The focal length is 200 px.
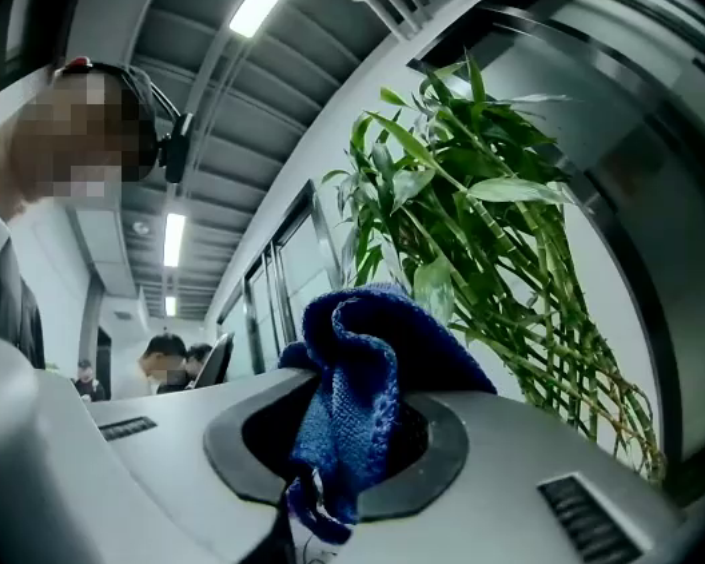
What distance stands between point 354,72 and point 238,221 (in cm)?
269.6

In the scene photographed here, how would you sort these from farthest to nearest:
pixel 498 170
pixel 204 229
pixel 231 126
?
1. pixel 204 229
2. pixel 231 126
3. pixel 498 170

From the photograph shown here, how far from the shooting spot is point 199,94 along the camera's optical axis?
1.115 m

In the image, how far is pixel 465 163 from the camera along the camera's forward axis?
346mm

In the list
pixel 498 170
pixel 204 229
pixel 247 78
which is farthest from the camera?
pixel 204 229

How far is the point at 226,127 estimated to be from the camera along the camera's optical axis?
62.83 inches

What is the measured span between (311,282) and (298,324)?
456 mm

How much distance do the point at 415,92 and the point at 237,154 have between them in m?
2.096

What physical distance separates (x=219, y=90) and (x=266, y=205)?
155.9 centimetres

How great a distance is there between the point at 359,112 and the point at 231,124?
56.74 inches

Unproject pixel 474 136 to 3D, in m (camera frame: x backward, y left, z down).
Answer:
(-0.328, -0.265, -0.297)

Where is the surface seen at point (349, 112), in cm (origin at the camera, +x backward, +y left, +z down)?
(-144.5, 1.3, -150.4)

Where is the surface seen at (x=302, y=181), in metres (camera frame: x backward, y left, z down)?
(-1.894, 0.518, -1.042)

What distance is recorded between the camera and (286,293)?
209.7cm

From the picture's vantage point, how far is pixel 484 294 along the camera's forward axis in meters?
0.324

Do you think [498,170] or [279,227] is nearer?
[498,170]

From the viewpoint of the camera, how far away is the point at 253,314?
9.155ft

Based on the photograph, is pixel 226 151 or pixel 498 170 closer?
pixel 498 170

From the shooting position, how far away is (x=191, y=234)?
277.4 cm

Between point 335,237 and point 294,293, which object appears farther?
point 294,293

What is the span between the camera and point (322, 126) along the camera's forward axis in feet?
5.680

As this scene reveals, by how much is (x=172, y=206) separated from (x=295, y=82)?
7.746 feet

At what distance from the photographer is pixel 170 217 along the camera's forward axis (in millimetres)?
1999
